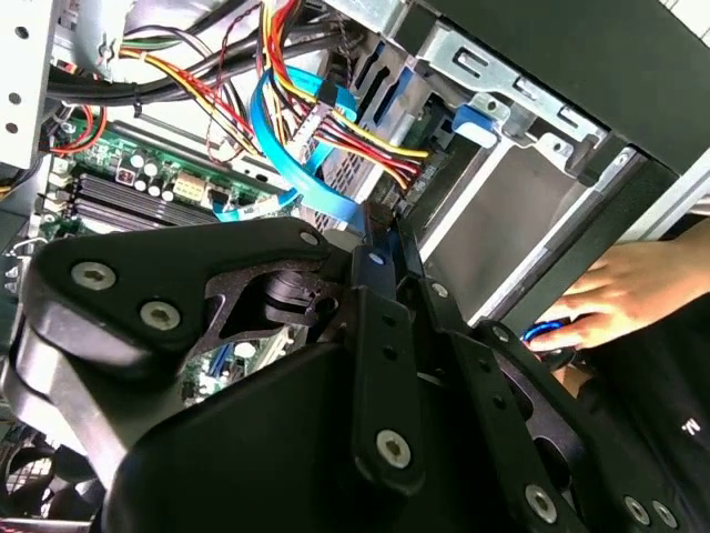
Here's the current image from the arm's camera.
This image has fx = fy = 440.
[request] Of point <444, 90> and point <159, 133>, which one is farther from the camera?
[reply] point <159, 133>
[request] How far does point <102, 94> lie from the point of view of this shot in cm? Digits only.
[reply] 22.1
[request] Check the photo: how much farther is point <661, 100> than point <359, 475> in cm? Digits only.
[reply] 9.5
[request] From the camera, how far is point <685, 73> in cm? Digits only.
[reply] 15.0
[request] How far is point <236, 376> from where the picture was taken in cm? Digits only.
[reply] 43.7
